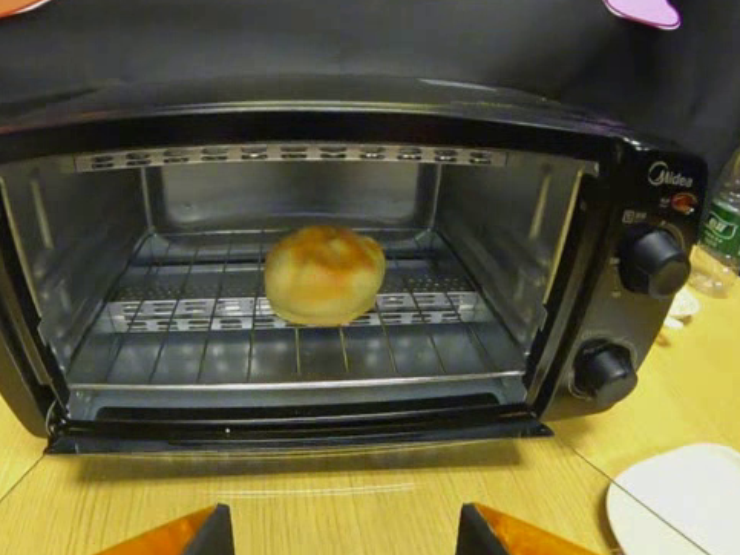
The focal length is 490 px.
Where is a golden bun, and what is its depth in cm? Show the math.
Location: (327, 262)
Edges: (264, 275), (383, 275)
Apparent size = 383 - 264 = 119 px
Actual size ≈ 6.4 cm
Depth = focal length · actual size / apparent size = 490 · 6.4 / 119 = 26.4 cm
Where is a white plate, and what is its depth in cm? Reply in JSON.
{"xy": [708, 523], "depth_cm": 19.9}
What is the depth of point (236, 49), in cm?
49.4
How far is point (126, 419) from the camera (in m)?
0.223
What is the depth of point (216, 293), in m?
0.310
